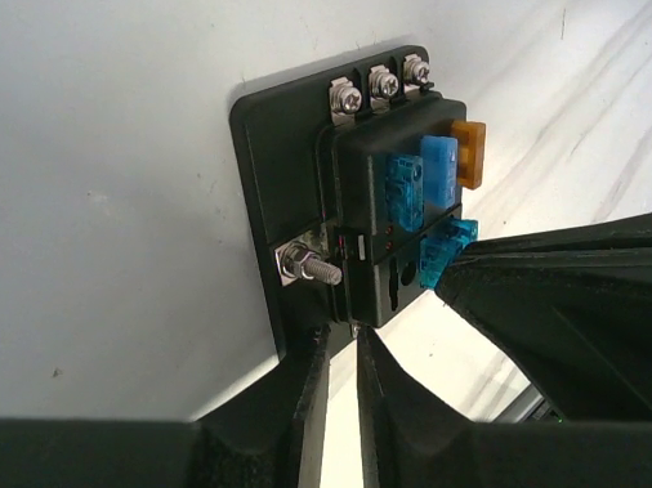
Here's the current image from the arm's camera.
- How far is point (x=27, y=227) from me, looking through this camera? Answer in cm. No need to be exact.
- Approximately 9 cm.
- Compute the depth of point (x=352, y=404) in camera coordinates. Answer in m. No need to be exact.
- It's about 0.19 m away.
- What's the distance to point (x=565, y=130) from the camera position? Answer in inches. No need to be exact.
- Somewhere near 10 in.
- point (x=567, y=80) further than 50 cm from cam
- no
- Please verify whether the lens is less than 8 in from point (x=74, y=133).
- yes
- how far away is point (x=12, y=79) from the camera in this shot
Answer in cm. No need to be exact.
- That's 8 cm.
